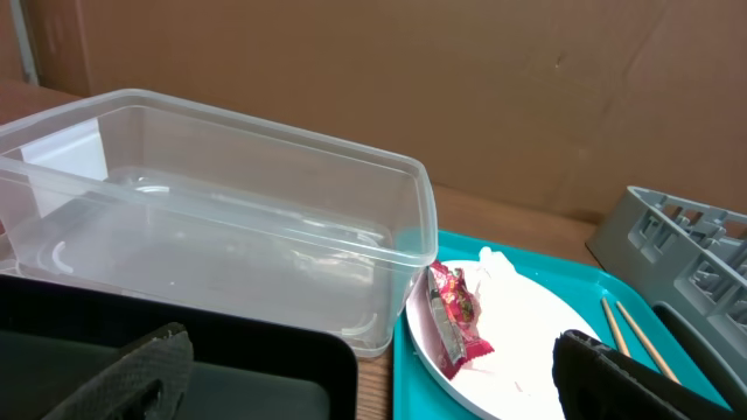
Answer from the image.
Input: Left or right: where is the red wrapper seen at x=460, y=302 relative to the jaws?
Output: Right
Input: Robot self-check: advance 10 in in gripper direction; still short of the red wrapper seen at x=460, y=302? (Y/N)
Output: N
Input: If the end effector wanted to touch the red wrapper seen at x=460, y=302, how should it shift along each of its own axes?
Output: 2.8 in right / 5.3 in down / 7.0 in forward
